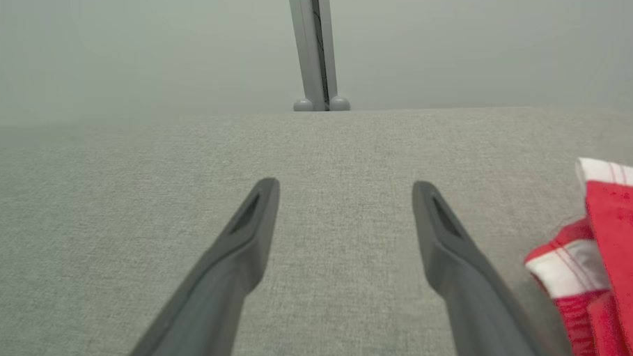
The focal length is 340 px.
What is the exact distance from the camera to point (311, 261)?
0.656 ft

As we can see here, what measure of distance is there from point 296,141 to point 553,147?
0.219m

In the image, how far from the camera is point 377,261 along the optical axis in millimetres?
194

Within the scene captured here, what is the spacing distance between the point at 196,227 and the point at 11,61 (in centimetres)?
75.9

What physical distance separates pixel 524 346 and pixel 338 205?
0.179 m

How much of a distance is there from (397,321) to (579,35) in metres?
0.607

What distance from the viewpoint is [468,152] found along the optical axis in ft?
0.880

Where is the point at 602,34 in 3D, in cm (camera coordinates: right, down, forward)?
(46.8, -23.6, 50.4)

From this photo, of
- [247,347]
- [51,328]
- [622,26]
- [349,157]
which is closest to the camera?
[247,347]

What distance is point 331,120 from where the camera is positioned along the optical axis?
34.8 centimetres

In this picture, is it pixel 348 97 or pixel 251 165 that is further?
pixel 348 97

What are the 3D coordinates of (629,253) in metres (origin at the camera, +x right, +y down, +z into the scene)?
(0.113, 0.028, 0.112)

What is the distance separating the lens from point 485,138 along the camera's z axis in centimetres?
28.5

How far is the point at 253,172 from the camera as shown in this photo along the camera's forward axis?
0.912 feet

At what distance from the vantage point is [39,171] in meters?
0.331

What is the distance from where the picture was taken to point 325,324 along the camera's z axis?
0.169 m

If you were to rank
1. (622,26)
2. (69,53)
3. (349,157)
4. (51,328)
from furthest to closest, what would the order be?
(69,53), (622,26), (349,157), (51,328)

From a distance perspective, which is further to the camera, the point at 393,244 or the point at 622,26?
the point at 622,26

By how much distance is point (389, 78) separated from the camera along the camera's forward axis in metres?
0.617

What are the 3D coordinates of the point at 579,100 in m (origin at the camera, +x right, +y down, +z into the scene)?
(0.475, -0.141, 0.569)

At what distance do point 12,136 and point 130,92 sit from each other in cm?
31.7

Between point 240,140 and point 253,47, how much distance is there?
35.5 centimetres

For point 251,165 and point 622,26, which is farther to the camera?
point 622,26
